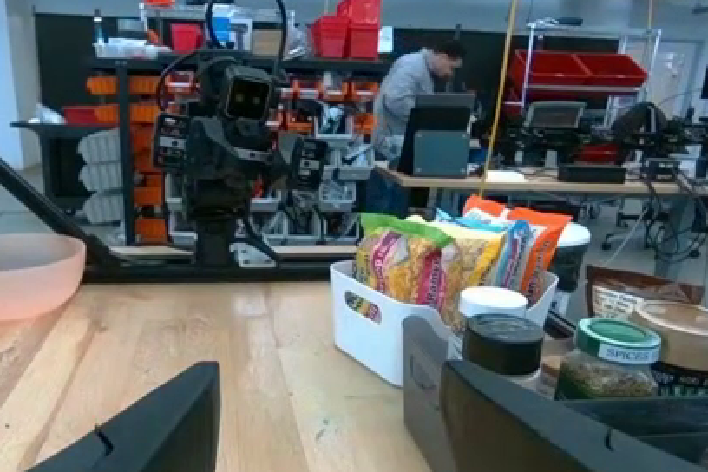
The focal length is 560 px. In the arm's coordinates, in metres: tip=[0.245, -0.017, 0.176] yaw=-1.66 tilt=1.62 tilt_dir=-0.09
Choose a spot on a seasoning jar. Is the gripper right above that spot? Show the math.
Seasoning jar: at (606, 367)
Spot straight below the gripper: below the image
Gap right in the image ≈ 0.189 m
Gap up in the image ≈ 0.205 m
Image right, in the arm's axes = (cos(yaw), sin(yaw)) = (cos(-1.66), sin(-1.66)) = (-0.089, -0.996)
Image up, in the arm's axes = (-sin(yaw), cos(yaw)) = (0.996, -0.089)
Move = gap right · image right + gap up · image up = 0.189 · (-0.089, -0.996) + 0.205 · (0.996, -0.089) = (0.187, -0.206) m
New position = tip + move = (0.245, -0.017) + (0.187, -0.206) = (0.432, -0.223) m
Length of the move = √(0.187² + (-0.206)²) = 0.278 m
Lined up (within 0.02 m)? 0.278 ≥ 0.02, so no
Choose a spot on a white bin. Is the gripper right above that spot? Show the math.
White bin: at (370, 340)
Spot straight below the gripper: below the image
Gap right in the image ≈ 0.078 m
Gap up in the image ≈ 0.376 m
Image right, in the arm's axes = (cos(yaw), sin(yaw)) = (cos(-1.66), sin(-1.66)) = (-0.089, -0.996)
Image up, in the arm's axes = (-sin(yaw), cos(yaw)) = (0.996, -0.089)
Move = gap right · image right + gap up · image up = 0.078 · (-0.089, -0.996) + 0.376 · (0.996, -0.089) = (0.368, -0.111) m
New position = tip + move = (0.245, -0.017) + (0.368, -0.111) = (0.613, -0.128) m
Length of the move = √(0.368² + (-0.111)²) = 0.384 m
Lined up (within 0.02 m)? 0.384 ≥ 0.02, so no
